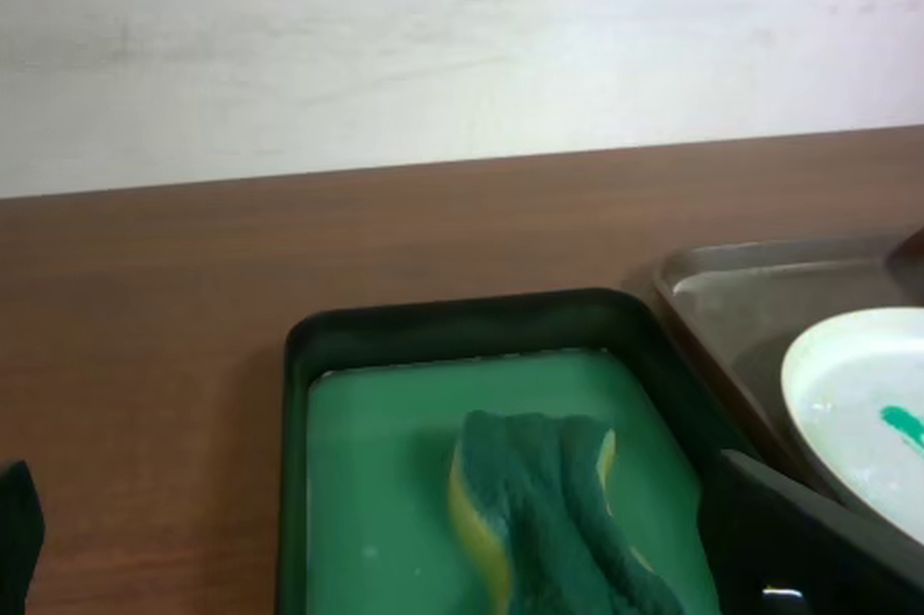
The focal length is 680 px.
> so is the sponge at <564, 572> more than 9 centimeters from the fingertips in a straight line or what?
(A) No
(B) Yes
B
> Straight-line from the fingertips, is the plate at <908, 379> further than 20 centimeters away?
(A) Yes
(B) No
A
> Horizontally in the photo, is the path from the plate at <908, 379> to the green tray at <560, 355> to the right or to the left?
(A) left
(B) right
A
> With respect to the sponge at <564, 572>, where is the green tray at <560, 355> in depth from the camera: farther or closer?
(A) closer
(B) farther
B
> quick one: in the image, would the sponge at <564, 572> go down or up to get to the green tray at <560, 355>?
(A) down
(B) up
B
